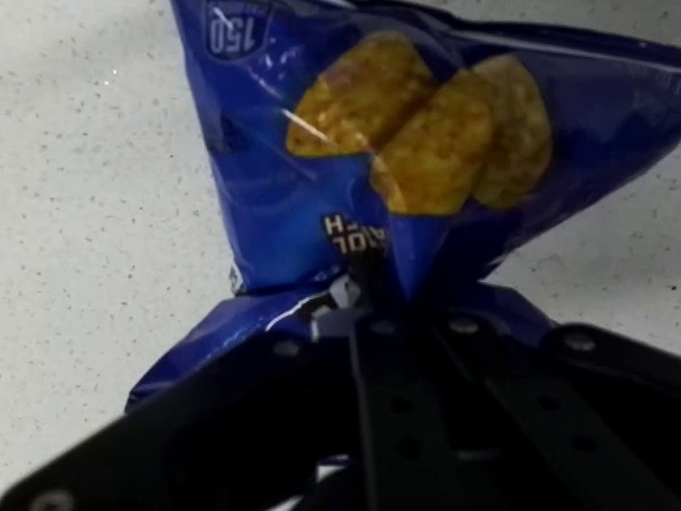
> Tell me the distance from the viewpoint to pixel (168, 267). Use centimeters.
37.5 cm
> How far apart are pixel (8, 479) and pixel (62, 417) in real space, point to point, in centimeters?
8.3 cm
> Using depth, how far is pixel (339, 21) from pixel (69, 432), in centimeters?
39.4 cm
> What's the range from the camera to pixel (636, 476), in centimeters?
8.8 cm
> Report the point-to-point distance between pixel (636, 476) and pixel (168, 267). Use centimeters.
31.5 cm
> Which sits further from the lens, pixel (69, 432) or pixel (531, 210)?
pixel (69, 432)
